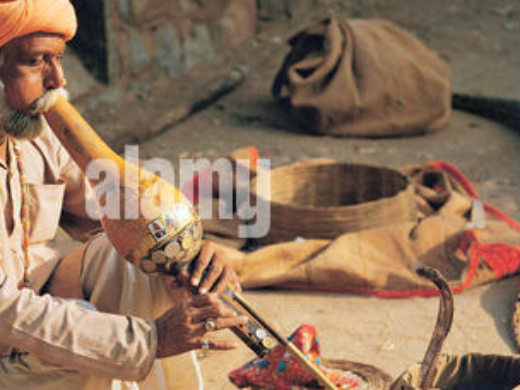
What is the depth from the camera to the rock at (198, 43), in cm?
713.3
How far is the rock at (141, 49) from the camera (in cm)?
663.7
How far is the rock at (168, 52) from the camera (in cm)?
689.1
